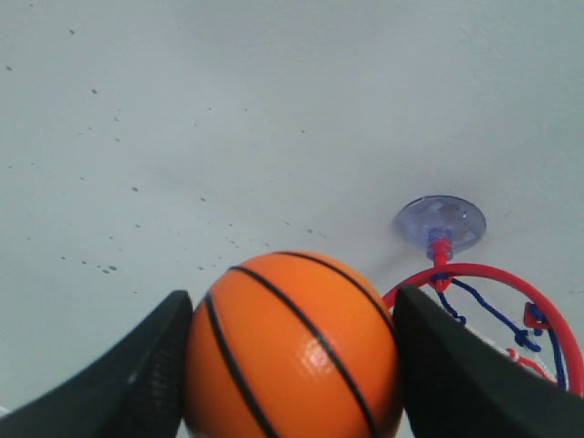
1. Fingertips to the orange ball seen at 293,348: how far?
2.2 cm.
